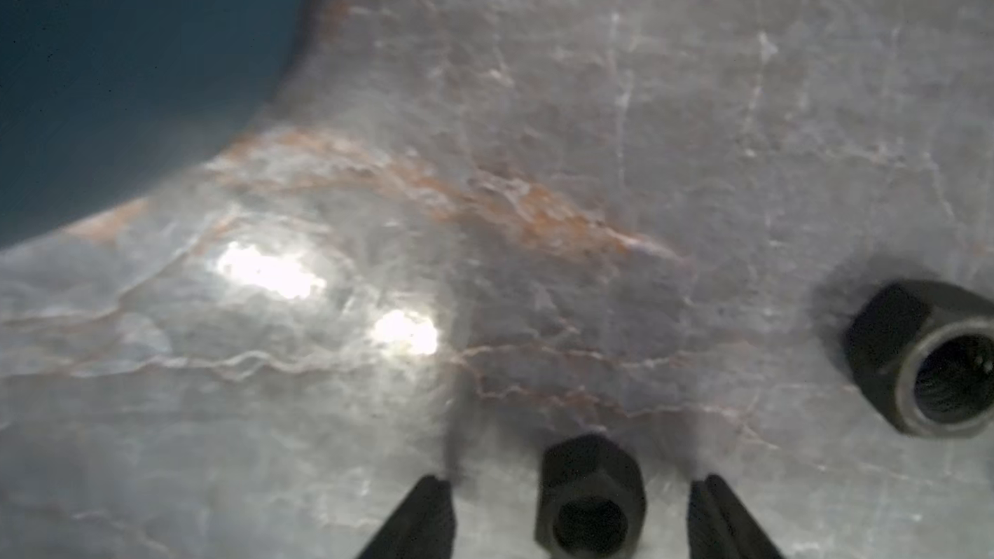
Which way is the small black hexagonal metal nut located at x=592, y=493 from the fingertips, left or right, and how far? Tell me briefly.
About 0.5 cm right.
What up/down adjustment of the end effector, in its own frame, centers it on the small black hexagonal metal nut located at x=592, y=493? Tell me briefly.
It's 1.0 cm up.
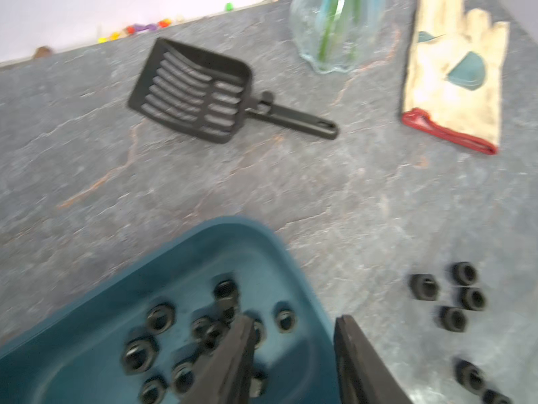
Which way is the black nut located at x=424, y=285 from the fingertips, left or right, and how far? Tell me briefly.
About 13.6 cm right.
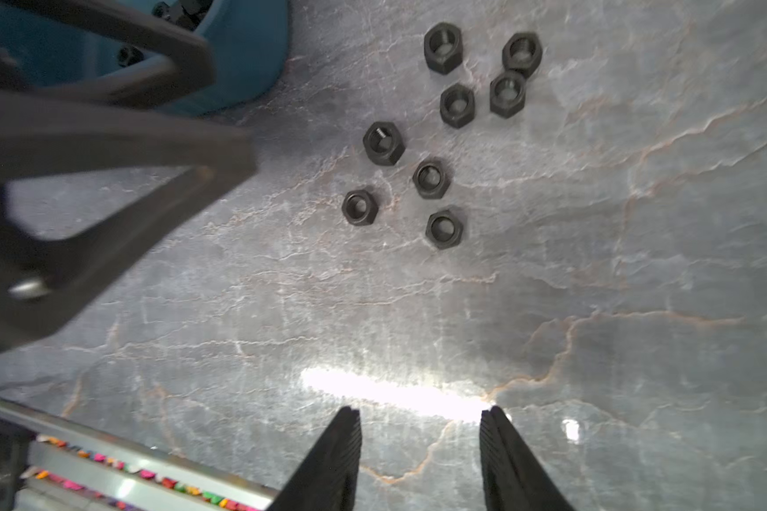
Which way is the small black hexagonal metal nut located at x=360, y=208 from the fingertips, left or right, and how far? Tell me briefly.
About 3.9 cm left.
